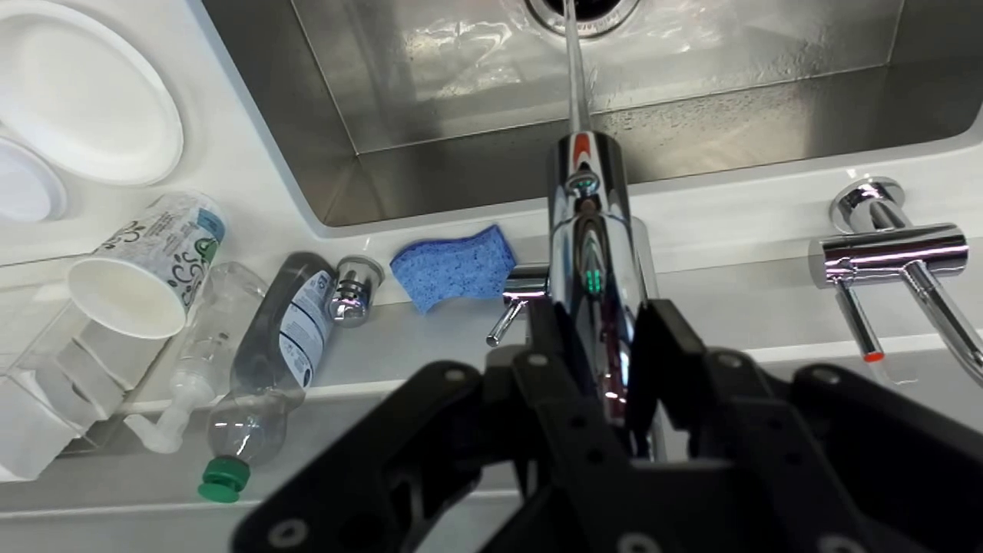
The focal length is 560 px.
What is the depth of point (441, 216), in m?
0.520
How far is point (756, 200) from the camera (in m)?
0.479
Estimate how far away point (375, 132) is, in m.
0.657
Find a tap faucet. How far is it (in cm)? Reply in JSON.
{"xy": [885, 250], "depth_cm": 41.2}
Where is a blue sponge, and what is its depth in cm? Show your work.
Pixel: (458, 267)
Edges: (400, 283), (513, 257)
Span in pixels = √((513 - 400)² + (283 - 257)²) = 116 px
Physical span ≈ 11.0 cm
Depth = focal length · physical span / span in pixels = 560 · 11.0 / 116 = 53.1 cm
